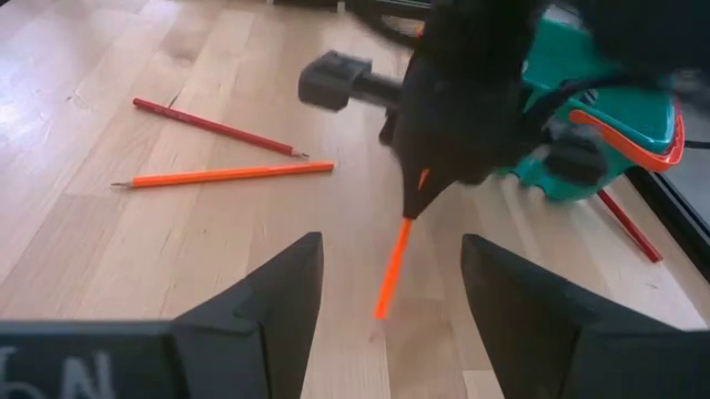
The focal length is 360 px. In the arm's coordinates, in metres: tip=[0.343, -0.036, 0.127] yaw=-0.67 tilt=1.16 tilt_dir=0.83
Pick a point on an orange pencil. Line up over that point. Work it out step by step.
Orange pencil: at (153, 181)
Where the gripper would land: below the picture
Error right in the picture: about -0.151 m
Error up in the picture: about 0.144 m
Picture right, in the arm's axes = (cos(yaw), sin(yaw)) = (cos(-0.67), sin(-0.67)) = (0.784, -0.621)
Picture up, in the arm's axes = (-sin(yaw), cos(yaw)) = (0.621, 0.784)
Move = error right * picture right + error up * picture up = -0.151 * (0.784, -0.621) + 0.144 * (0.621, 0.784) = (-0.029, 0.207) m
Target = tip + move = (0.343, -0.036) + (-0.029, 0.207) = (0.314, 0.171) m
Distance to move = sqrt((-0.029)^2 + 0.207^2) = 0.209 m
Lined up before the move (within 0.02 m)? 0.209 >= 0.02, so no
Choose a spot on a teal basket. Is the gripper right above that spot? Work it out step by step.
Teal basket: at (637, 110)
Where the gripper would land: below the picture
Error right in the picture: about 0.280 m
Error up in the picture: about 0.252 m
Picture right, in the arm's axes = (cos(yaw), sin(yaw)) = (cos(-0.67), sin(-0.67)) = (0.784, -0.621)
Picture up, in the arm's axes = (-sin(yaw), cos(yaw)) = (0.621, 0.784)
Move = error right * picture right + error up * picture up = 0.280 * (0.784, -0.621) + 0.252 * (0.621, 0.784) = (0.376, 0.024) m
Target = tip + move = (0.343, -0.036) + (0.376, 0.024) = (0.719, -0.012) m
Distance to move = sqrt(0.376^2 + 0.024^2) = 0.377 m
Lined up (within 0.02 m)? 0.377 >= 0.02, so no
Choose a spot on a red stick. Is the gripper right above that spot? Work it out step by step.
Red stick: at (156, 109)
Where the gripper would land: below the picture
Error right in the picture: about -0.182 m
Error up in the picture: about 0.232 m
Picture right, in the arm's axes = (cos(yaw), sin(yaw)) = (cos(-0.67), sin(-0.67)) = (0.784, -0.621)
Picture up, in the arm's axes = (-sin(yaw), cos(yaw)) = (0.621, 0.784)
Move = error right * picture right + error up * picture up = -0.182 * (0.784, -0.621) + 0.232 * (0.621, 0.784) = (0.001, 0.295) m
Target = tip + move = (0.343, -0.036) + (0.001, 0.295) = (0.344, 0.259) m
Distance to move = sqrt(0.001^2 + 0.295^2) = 0.295 m
Lined up (within 0.02 m)? 0.295 >= 0.02, so no
